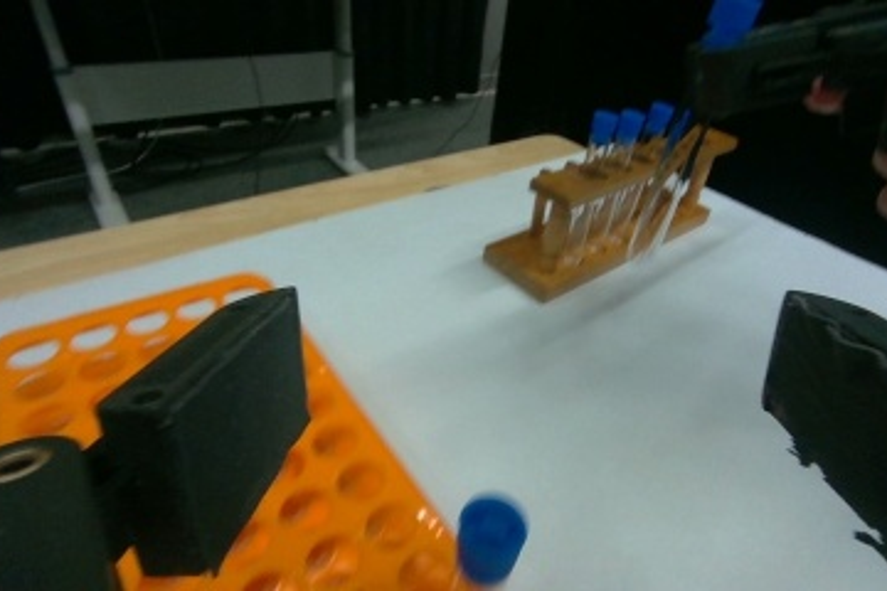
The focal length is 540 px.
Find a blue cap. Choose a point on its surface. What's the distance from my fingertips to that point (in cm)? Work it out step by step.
Where the fingertips would meet: pixel (531, 332), depth ≈ 11.4 cm
Blue cap: pixel (494, 530), depth ≈ 12.4 cm
Forward = object depth - fingertip depth = 12.4 - 11.4 = 1.0 cm
Right of the fingertips ≈ -0.8 cm
Down from the fingertips ≈ 4.7 cm
Distance = √(forward² + right² + down²) = √(1.0² + (-0.8)² + 4.7²) = 4.9 cm
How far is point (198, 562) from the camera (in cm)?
6.7
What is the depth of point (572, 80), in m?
1.372
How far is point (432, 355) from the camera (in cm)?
33.5
